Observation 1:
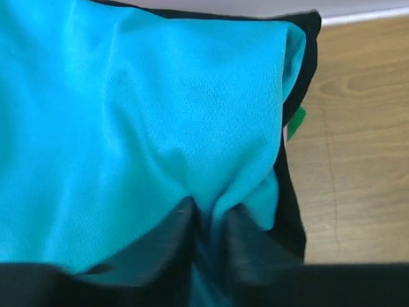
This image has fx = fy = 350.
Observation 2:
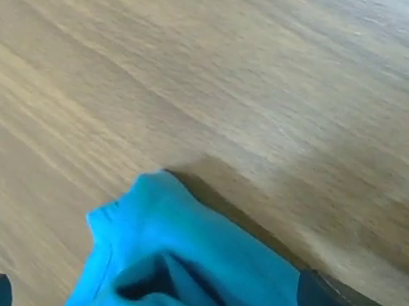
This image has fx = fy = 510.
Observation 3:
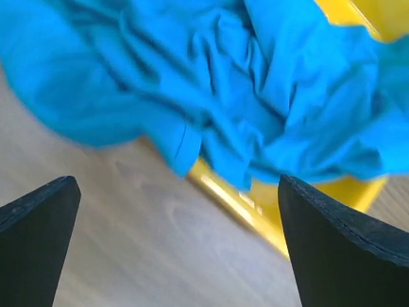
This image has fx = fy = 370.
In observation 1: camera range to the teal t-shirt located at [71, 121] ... 172 mm.
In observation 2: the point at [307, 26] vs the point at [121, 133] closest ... The point at [307, 26].
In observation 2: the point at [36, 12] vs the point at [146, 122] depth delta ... 33 mm.
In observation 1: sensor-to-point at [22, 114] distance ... 174 mm.
